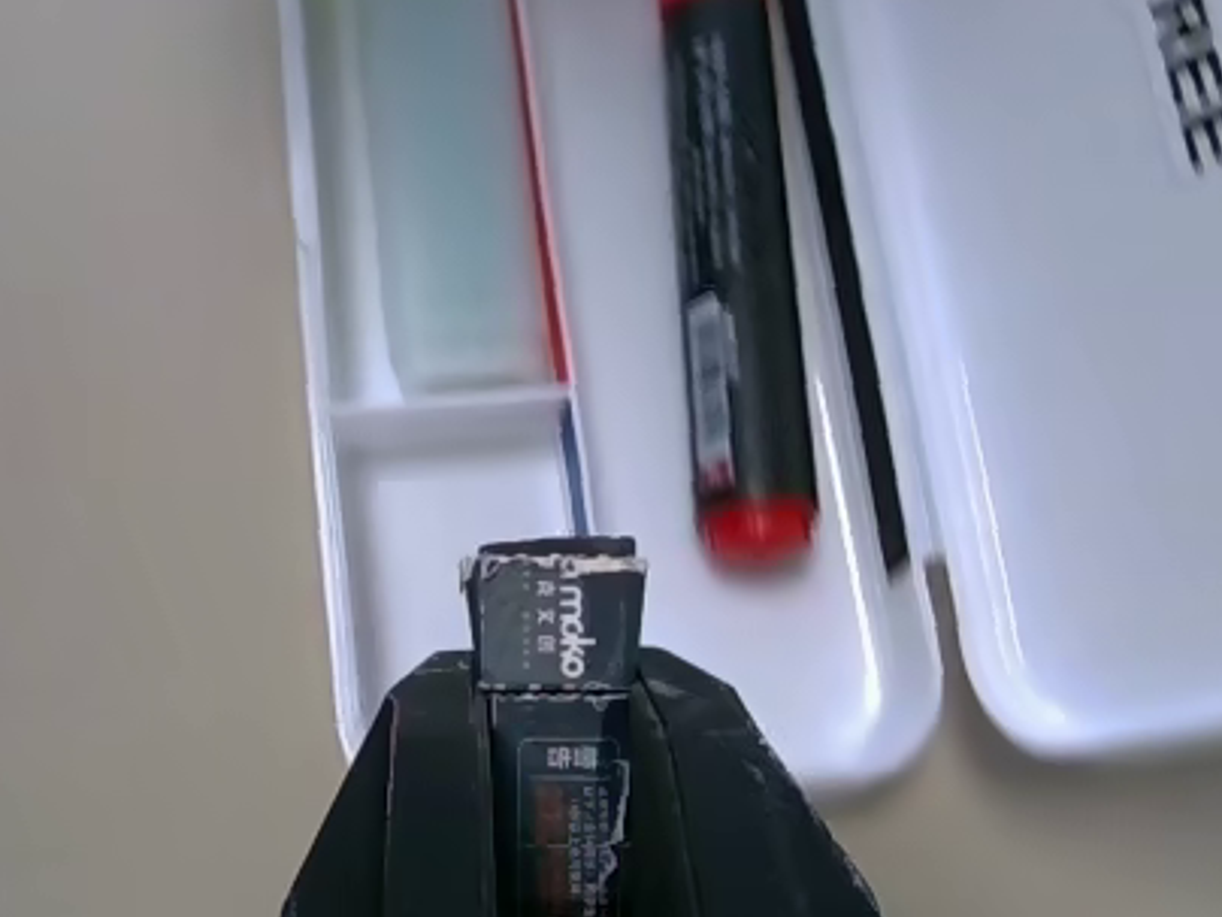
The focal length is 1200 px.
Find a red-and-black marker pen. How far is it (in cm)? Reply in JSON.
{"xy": [754, 461], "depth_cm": 17.5}
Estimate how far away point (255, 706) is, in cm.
18.4
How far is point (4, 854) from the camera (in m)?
0.178
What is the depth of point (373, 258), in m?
0.194
